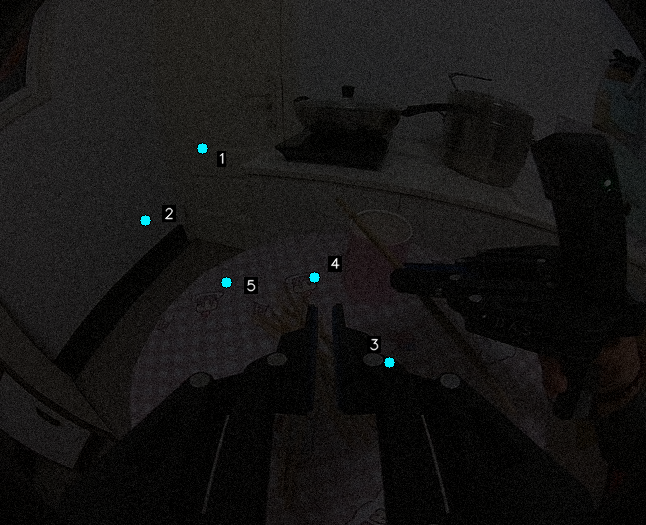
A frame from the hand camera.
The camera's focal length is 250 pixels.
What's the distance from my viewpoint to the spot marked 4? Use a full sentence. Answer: The distance from the camera to the spot marked 4 is 38.8 cm.
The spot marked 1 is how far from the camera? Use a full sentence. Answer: The z-distance from the camera to the spot marked 1 is 119.4 cm.
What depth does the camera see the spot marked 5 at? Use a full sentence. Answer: From the viewpoint of this photo, the spot marked 5 is 37.6 cm away.
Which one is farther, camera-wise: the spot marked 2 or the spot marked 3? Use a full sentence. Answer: From the camera's viewpoint, the farther of the spot marked 2 and the spot marked 3 is the spot marked 2.
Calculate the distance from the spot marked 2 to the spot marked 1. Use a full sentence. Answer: The straight-line distance between the spot marked 2 and the spot marked 1 is 62.6 cm.
